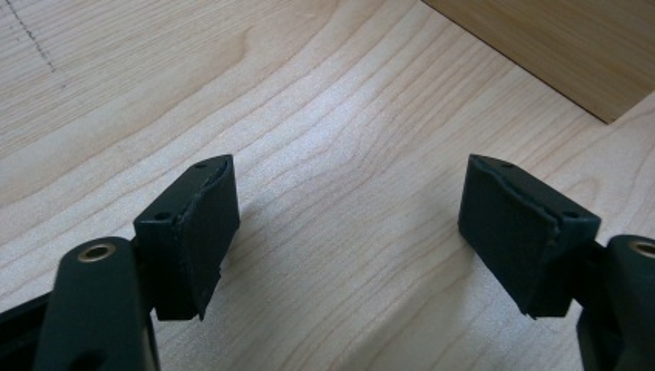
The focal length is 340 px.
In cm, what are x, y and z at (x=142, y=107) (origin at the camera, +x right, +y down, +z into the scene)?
(-6.8, -2.9, 12.2)

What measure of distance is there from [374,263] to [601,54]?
0.100 meters

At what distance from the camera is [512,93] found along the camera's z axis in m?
0.126

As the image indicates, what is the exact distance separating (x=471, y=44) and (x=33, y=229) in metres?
0.169

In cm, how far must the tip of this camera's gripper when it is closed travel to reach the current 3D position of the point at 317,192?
1.0

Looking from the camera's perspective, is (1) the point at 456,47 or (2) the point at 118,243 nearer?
(2) the point at 118,243

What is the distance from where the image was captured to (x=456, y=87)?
127 mm

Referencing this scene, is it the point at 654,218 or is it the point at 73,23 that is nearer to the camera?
the point at 654,218

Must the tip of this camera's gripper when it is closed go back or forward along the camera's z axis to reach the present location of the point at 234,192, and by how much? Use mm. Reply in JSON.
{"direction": "back", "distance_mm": 18}

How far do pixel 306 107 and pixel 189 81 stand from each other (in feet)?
0.154

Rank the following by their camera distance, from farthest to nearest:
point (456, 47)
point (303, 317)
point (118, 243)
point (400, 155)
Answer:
point (456, 47), point (400, 155), point (303, 317), point (118, 243)

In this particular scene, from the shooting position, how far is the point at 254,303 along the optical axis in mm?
94

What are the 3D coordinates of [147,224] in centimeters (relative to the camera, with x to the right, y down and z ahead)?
(-3.4, 0.7, 6.2)

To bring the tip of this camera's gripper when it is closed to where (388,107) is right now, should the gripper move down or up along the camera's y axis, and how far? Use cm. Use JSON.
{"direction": "up", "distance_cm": 2.4}

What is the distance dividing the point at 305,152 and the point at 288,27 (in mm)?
62

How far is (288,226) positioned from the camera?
0.338 feet

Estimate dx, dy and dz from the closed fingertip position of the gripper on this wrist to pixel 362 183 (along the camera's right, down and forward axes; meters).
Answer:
(0.007, 0.004, 0.001)

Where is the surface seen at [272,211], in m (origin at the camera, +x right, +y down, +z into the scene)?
(-0.017, 0.008, 0.105)

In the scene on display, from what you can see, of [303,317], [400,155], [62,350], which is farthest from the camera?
[400,155]

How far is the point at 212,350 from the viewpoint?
89 millimetres

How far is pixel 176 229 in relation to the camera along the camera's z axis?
63 millimetres

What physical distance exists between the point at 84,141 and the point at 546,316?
0.145 meters

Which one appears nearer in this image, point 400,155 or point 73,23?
point 400,155

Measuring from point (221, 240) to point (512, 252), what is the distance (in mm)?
67

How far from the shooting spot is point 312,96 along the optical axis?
124mm

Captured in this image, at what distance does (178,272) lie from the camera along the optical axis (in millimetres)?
66

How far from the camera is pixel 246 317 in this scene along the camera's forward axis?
92mm
